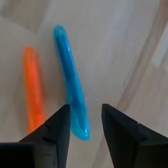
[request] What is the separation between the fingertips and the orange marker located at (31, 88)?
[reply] 44 mm.
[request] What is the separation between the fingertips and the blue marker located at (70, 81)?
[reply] 24 mm.
